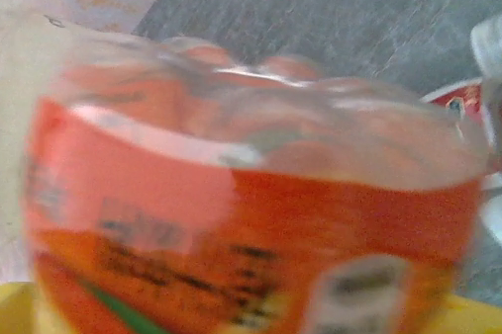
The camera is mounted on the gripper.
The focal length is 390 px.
left or right the white-capped bottle seen at (500, 50): right
axial distance tip to the white-capped bottle seen at (500, 50) (millimeters): 160
the white-capped bottle seen at (500, 50) above/below tool axis (wrist cam) (millimeters): up by 30
